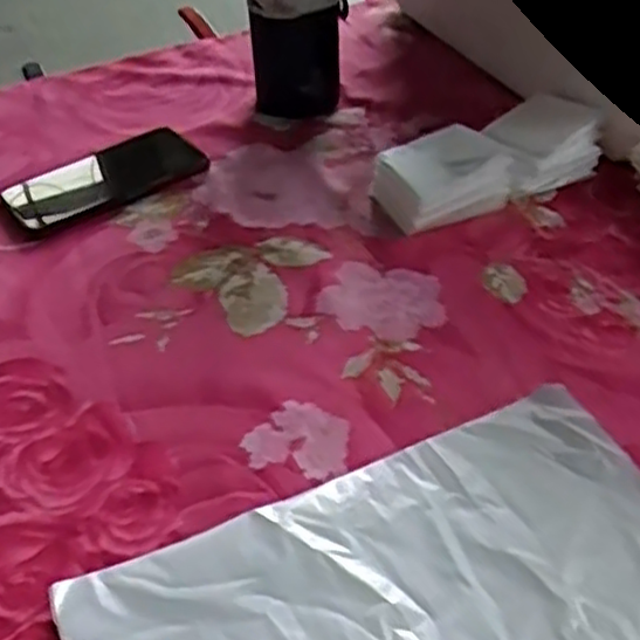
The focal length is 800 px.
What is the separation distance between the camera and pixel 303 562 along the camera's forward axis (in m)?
0.409

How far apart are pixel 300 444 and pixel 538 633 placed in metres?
0.163

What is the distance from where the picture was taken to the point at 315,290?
558 mm

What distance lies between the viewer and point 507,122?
0.622 metres

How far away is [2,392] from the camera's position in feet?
1.633

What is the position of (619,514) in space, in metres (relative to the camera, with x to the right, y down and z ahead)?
(0.155, 0.101, 0.418)

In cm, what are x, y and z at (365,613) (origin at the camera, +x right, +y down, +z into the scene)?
(2.2, 14.3, 39.0)

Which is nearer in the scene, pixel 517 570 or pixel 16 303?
pixel 517 570

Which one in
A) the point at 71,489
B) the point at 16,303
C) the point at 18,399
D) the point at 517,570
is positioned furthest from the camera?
the point at 16,303

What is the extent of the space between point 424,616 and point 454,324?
0.680 ft

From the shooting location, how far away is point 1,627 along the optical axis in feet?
1.284

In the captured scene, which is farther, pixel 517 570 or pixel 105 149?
pixel 105 149

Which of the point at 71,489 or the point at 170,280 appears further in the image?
the point at 170,280

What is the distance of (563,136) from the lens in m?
0.609

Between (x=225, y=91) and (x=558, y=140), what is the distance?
12.48 inches

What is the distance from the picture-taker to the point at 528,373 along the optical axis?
1.648 feet

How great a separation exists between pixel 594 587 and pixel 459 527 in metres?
0.071

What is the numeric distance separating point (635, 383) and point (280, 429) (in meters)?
0.221

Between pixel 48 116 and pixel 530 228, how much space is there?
43.9 centimetres

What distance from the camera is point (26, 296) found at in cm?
55.8

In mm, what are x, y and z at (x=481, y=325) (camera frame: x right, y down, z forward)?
(106, 4, 531)

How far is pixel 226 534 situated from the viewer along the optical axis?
1.369ft

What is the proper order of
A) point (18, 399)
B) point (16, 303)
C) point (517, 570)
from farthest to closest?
point (16, 303)
point (18, 399)
point (517, 570)
